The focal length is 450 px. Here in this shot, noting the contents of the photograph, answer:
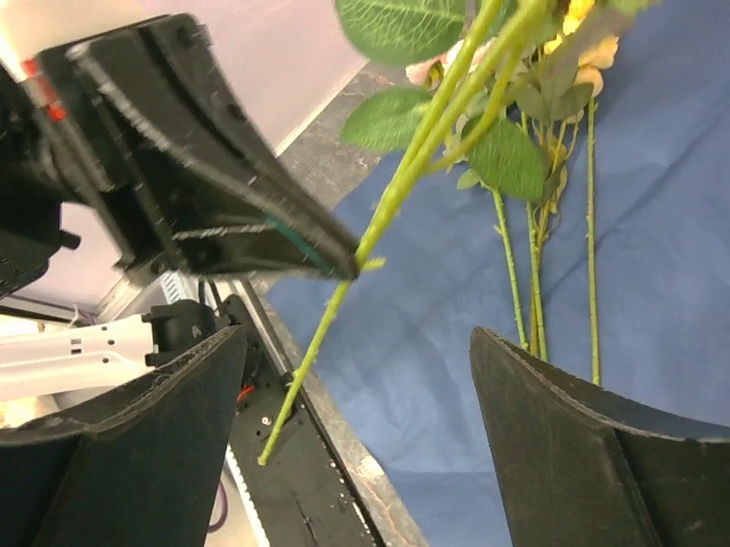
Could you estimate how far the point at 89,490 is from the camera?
0.063 metres

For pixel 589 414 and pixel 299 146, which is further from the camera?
pixel 299 146

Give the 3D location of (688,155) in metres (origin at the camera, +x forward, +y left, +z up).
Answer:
(0.399, -0.294, 0.108)

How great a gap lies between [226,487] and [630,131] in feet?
1.947

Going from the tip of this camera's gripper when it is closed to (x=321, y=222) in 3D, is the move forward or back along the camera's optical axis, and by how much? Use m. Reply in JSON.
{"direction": "forward", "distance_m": 0.026}

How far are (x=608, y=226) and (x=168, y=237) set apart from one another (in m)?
0.386

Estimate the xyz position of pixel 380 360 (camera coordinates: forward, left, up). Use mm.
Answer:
(488, -19, -94)

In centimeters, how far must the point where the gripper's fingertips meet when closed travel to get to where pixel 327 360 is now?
38.2

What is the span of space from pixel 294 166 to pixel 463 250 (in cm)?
29.6

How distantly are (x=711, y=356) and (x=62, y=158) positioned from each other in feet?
1.486

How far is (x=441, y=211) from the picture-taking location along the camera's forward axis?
0.507 metres

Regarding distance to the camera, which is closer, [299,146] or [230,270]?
[230,270]

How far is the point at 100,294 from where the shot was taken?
76.9cm

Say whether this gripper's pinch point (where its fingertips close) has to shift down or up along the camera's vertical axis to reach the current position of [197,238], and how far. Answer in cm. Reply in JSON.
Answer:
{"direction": "up", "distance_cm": 3.7}

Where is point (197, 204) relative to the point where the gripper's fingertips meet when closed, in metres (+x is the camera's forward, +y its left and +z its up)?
(0.043, 0.069, 0.051)

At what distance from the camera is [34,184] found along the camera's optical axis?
0.226 metres

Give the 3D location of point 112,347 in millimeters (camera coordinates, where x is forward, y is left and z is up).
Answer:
(425, 241, -70)

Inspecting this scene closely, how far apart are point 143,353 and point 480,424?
333 mm

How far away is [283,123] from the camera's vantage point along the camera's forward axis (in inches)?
27.45

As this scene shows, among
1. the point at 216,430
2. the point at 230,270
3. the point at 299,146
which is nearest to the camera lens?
the point at 216,430

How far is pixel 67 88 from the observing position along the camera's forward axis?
0.501ft

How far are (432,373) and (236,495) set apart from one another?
28.5cm

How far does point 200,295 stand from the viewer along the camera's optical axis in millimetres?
639

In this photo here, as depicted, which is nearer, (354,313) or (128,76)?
(128,76)

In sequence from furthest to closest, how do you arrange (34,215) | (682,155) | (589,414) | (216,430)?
(682,155)
(34,215)
(216,430)
(589,414)

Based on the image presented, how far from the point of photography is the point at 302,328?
21.77 inches

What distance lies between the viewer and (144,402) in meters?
0.085
